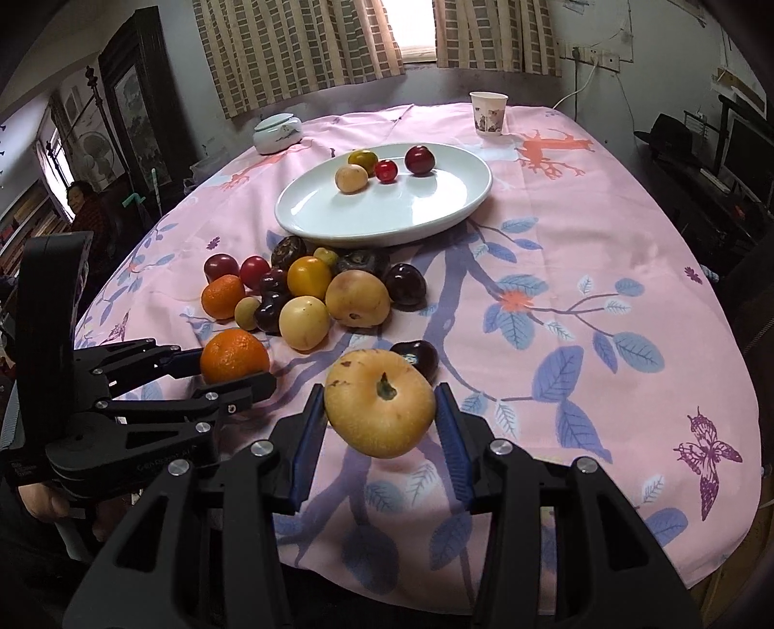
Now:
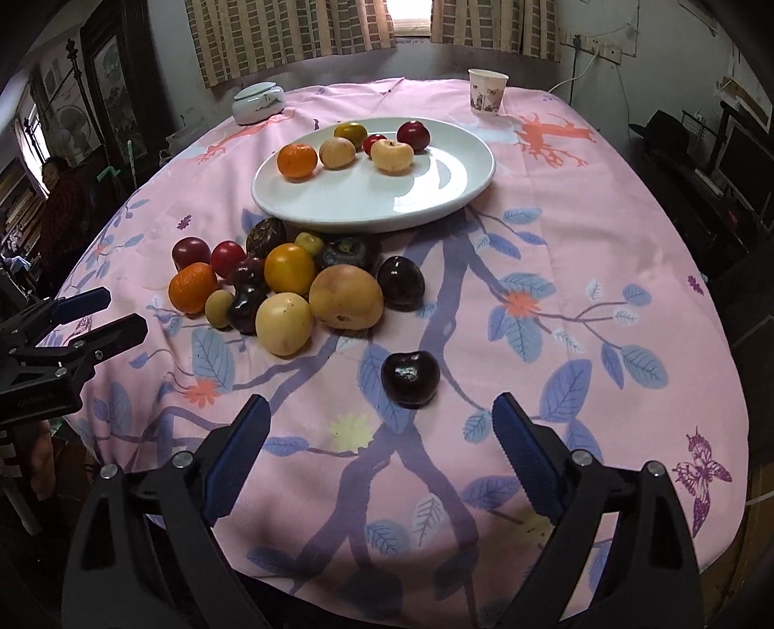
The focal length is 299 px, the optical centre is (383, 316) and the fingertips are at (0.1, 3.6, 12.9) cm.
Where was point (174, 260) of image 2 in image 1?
[206, 273]
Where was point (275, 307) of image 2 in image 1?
[295, 307]
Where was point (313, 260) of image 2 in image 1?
[329, 269]
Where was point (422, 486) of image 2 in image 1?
[418, 454]
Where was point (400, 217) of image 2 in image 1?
[406, 230]
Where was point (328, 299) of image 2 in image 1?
[340, 298]
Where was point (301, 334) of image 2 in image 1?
[318, 331]
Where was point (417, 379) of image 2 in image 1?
[417, 363]
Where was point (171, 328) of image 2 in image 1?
[203, 333]
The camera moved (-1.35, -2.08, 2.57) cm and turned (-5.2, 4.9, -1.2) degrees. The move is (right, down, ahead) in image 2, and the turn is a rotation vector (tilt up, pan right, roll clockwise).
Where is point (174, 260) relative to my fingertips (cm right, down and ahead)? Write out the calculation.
Match in image 1: (206, 273)
Lens distortion: too large to triangulate
Depth ≈ 22.4 cm
Right of the camera ≈ -19.4 cm
Down from the camera ≈ -5.2 cm
Offset = (right, down, depth) - fingertips = (-19.4, -5.2, 22.4) - (0.1, 3.6, 12.9) = (-19.5, -8.8, 9.5) cm
Is that point where the fingertips would close? no
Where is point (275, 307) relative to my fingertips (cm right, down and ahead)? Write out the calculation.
Match in image 1: (295, 307)
Lens distortion: small
With the camera's turn undone = (295, 307) rotated by (5.2, -4.9, 1.2) degrees = (266, 277)
Disparity in y = 277 - 307 = -30 px
Pixels from centre = 277 - 316 = -39 px
Depth = (focal length * move down - pixels from centre * move ahead) / disparity = (299 * (-2.08) - (-39) * 2.57) / (-30) = (-621.92 - (-100.23)) / (-30) = -521.69 / (-30) = 17.4 cm
Right of the camera ≈ -6.6 cm
Down from the camera ≈ -0.6 cm
Offset = (right, down, depth) - fingertips = (-6.6, -0.6, 17.4) - (0.1, 3.6, 12.9) = (-6.7, -4.2, 4.5) cm
Is that point where the fingertips would close? no
